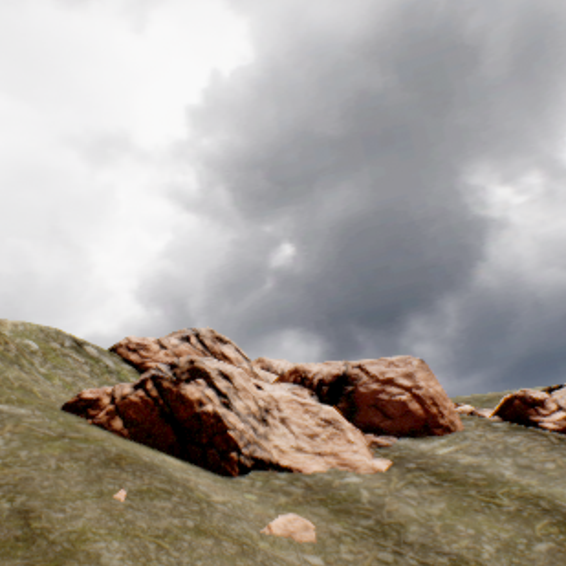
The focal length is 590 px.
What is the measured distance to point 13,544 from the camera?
729 inches

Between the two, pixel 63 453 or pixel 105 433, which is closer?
pixel 63 453

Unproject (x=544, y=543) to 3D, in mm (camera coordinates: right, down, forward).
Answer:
(10053, 10176, 25154)

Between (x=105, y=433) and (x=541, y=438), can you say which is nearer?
(x=105, y=433)

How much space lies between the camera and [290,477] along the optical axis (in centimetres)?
3075

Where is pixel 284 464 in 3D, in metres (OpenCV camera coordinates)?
(-0.14, 9.60, 32.02)

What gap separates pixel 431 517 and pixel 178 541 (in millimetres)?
11804

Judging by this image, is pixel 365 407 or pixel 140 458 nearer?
pixel 140 458

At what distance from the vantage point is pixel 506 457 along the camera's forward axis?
34.7m

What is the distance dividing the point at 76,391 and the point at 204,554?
2661 centimetres

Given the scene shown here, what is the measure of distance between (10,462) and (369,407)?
2308 cm

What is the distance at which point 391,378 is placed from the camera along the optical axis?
41886 mm

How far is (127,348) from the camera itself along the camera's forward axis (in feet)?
187

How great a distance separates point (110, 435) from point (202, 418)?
16.5 feet

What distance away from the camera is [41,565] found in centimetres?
1754

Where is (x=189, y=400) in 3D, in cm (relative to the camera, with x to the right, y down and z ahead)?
(-555, 670, 3361)

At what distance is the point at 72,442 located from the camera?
28.2 metres

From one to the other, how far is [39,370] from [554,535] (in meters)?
34.9

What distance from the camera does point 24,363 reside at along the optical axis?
4303cm

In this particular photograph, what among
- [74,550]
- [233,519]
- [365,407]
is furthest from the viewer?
[365,407]

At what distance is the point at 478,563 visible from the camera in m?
23.3

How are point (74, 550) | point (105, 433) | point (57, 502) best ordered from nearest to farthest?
point (74, 550) < point (57, 502) < point (105, 433)

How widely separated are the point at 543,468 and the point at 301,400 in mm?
13477
